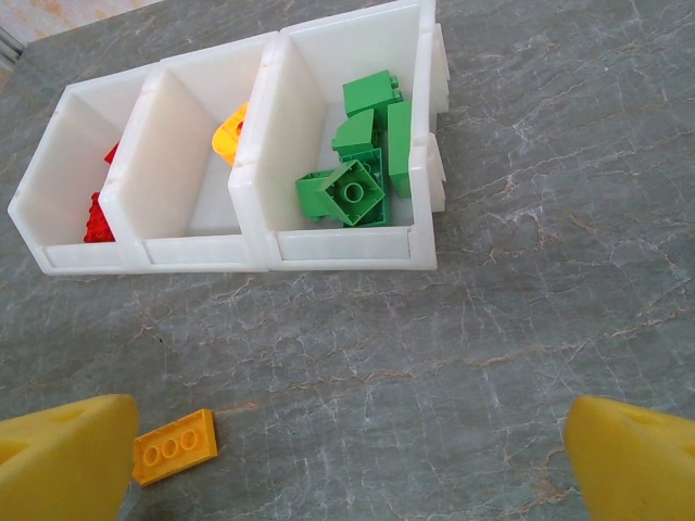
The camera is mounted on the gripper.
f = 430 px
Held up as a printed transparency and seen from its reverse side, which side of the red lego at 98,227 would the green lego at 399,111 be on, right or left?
left
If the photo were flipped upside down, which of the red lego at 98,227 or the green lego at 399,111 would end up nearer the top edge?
the red lego
